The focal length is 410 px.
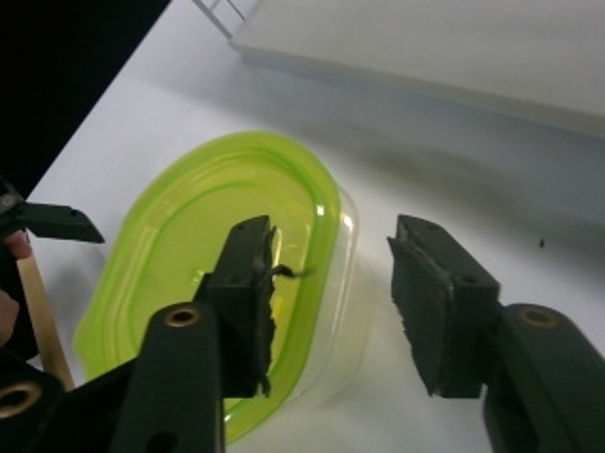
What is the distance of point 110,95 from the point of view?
0.407 metres

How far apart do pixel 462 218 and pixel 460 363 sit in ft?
0.289

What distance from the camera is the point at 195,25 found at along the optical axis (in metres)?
0.359

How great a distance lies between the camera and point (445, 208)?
16.0cm

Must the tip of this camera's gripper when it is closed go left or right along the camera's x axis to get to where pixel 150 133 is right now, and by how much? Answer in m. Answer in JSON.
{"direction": "left", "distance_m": 0.128}

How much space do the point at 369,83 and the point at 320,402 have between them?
0.152m

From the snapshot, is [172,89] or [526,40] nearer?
[526,40]

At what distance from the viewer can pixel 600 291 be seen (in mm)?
122

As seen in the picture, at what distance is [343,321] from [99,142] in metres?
0.314

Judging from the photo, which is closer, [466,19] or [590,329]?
[590,329]

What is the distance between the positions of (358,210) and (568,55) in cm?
9.4

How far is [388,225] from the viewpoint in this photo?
0.562ft

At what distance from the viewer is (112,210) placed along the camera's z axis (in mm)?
307

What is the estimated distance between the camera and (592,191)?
13.4 cm

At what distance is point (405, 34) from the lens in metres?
0.187

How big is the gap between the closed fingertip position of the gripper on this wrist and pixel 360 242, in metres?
0.065

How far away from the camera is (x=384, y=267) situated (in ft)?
0.540

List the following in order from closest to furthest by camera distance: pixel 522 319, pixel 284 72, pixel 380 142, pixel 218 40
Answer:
pixel 522 319, pixel 380 142, pixel 284 72, pixel 218 40

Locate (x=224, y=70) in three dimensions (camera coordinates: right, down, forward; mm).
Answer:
(-57, -114, 298)

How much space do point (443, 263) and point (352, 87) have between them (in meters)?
0.157

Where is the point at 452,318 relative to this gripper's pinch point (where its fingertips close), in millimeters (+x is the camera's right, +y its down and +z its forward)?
(19, 10, -38)

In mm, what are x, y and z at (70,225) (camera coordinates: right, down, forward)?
(-121, -1, 213)

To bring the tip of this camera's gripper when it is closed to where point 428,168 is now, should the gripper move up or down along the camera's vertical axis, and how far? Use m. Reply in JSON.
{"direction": "up", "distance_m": 0.030}

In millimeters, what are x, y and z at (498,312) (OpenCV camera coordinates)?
(35, 15, 74)

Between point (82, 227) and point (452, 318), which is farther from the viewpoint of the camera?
point (82, 227)

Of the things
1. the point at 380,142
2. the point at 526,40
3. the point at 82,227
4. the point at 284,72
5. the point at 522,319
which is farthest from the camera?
the point at 284,72

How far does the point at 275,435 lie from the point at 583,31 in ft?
0.609
